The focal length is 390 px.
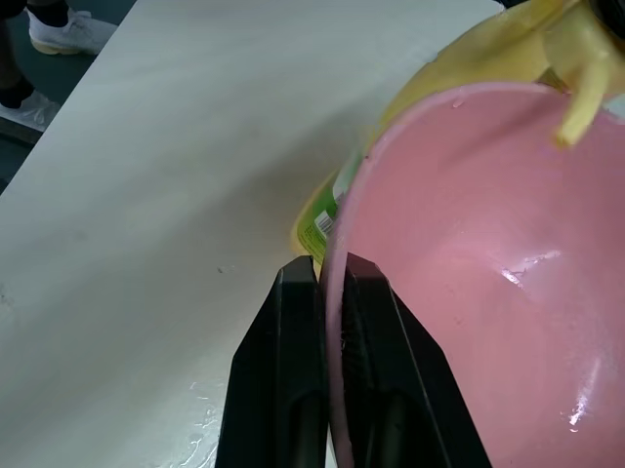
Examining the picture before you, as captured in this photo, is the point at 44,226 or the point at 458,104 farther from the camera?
the point at 44,226

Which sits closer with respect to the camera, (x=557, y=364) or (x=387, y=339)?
(x=387, y=339)

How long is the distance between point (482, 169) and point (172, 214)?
20.0 centimetres

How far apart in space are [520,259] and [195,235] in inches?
7.61

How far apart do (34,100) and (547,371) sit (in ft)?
3.812

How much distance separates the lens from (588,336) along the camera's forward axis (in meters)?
0.146

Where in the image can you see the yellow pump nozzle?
(576, 108)

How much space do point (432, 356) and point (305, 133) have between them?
11.58 inches

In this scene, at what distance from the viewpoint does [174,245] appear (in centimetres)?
25.2

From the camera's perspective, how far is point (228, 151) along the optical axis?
0.297 m

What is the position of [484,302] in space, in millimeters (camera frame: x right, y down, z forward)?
(66, 26, 143)

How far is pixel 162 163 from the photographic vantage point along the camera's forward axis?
273mm

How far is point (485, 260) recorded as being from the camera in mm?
145

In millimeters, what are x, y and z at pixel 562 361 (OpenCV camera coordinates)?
(97, 49, 145)

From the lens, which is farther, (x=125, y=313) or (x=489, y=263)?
(x=125, y=313)

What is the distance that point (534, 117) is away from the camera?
112 mm

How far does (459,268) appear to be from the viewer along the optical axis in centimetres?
14.2

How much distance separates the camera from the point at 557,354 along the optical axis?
0.476ft
